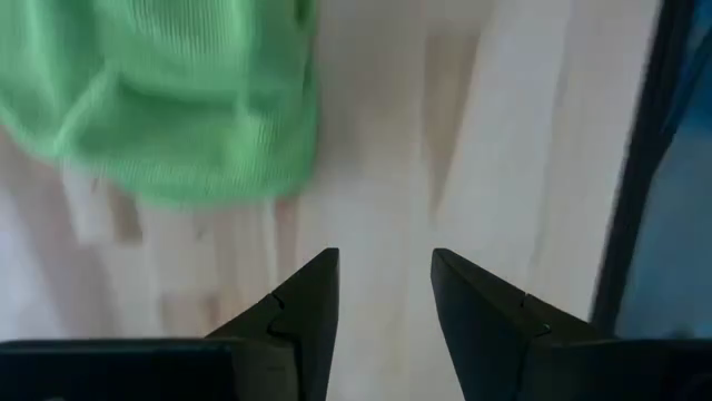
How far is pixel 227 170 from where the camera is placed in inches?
8.68

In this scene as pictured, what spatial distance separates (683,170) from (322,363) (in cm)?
28.1

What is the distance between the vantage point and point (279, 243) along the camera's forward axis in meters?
0.250

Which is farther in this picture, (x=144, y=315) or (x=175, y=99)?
(x=144, y=315)

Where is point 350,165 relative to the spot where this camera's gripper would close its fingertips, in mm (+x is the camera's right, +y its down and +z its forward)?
(-15, -44, 125)

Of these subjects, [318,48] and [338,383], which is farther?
[338,383]

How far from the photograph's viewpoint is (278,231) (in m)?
0.247

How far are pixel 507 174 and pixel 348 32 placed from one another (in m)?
0.135

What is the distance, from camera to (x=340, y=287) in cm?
26.3

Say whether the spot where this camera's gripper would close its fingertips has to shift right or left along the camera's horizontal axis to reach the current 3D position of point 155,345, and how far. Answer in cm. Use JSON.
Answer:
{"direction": "left", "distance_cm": 3.0}

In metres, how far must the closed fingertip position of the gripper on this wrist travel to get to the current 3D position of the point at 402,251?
0.147

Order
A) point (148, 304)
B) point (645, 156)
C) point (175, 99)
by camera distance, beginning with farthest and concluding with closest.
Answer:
1. point (148, 304)
2. point (645, 156)
3. point (175, 99)

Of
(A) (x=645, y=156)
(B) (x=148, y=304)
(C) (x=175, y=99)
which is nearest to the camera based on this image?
(C) (x=175, y=99)

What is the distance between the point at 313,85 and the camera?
214 millimetres

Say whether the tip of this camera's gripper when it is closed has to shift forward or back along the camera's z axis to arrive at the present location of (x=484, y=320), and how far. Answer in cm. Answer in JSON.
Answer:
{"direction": "back", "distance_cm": 3.7}

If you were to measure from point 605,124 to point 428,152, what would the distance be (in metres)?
0.114

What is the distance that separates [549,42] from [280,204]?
7.61 inches

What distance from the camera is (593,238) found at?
9.98 inches

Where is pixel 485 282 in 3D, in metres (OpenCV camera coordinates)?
(0.029, 0.018, 0.082)

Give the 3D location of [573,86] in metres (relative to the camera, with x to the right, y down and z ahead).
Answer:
(0.133, -0.073, 0.221)

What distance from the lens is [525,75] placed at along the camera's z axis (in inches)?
8.58

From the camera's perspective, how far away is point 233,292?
0.261 meters

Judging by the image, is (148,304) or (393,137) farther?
(148,304)

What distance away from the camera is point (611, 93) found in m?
0.222

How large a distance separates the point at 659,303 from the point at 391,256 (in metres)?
0.210

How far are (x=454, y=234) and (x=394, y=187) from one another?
0.055 metres

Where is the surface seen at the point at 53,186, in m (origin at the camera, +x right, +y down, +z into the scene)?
(-0.200, -0.011, 0.233)
